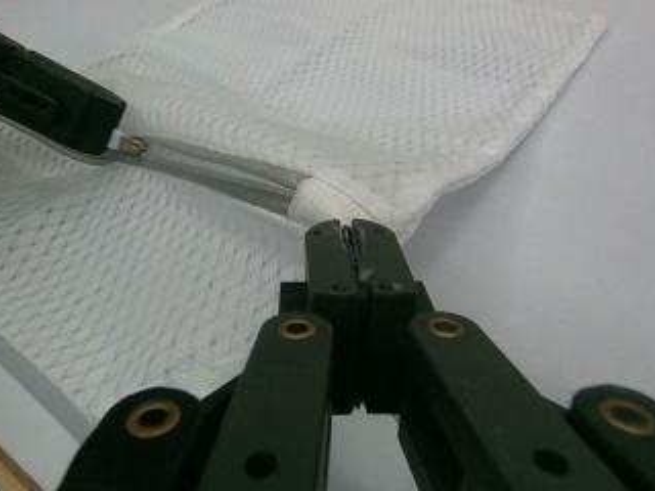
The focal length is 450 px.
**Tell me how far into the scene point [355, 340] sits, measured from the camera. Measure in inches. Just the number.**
3.1

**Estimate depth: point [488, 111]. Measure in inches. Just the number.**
9.3

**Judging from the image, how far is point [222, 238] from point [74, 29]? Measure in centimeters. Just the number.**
32.5

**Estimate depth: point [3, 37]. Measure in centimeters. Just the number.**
17.2

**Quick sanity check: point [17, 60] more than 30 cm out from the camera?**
nope

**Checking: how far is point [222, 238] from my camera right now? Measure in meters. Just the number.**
0.183

